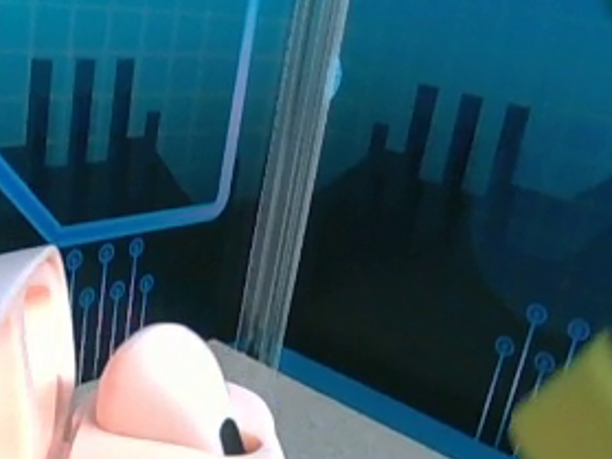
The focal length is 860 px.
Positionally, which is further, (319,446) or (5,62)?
(319,446)

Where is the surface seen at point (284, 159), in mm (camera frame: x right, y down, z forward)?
(-25, -71, 887)

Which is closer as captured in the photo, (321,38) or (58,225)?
(58,225)

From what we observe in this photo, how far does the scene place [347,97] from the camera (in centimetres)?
86.4

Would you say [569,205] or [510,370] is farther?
[510,370]

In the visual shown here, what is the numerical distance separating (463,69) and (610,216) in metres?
0.18

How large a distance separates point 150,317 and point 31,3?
0.33m

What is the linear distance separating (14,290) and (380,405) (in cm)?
82.5

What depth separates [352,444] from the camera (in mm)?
762

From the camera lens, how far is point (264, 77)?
2.786 ft

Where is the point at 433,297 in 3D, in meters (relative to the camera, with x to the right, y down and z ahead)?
(0.118, 0.065, 0.844)

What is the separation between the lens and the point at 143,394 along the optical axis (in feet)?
0.28

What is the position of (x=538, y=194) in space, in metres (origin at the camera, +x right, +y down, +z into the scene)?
(0.194, -0.029, 0.772)

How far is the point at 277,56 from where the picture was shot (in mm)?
854

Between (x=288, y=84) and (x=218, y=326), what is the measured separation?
0.26 m

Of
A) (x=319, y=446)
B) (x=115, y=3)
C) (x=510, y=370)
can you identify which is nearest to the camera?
(x=115, y=3)

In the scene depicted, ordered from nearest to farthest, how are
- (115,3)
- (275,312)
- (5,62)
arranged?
(5,62) < (115,3) < (275,312)

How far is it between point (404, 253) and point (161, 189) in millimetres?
246

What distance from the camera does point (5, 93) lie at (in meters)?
0.61

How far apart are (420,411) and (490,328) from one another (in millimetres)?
118

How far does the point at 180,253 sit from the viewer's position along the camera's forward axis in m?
0.83

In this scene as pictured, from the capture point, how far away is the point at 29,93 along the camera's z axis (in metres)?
0.62

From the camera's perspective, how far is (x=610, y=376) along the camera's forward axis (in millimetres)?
179
